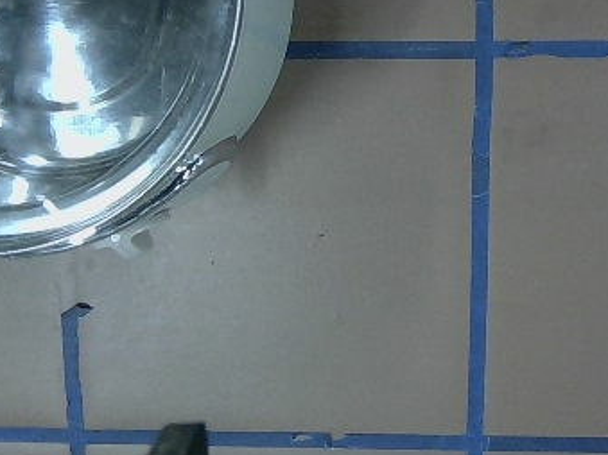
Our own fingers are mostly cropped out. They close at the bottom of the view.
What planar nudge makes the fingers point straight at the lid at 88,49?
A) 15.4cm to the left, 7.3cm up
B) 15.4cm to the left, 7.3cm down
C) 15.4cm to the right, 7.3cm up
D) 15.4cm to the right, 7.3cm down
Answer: A
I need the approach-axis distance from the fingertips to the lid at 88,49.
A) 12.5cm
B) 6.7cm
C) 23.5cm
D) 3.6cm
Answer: C
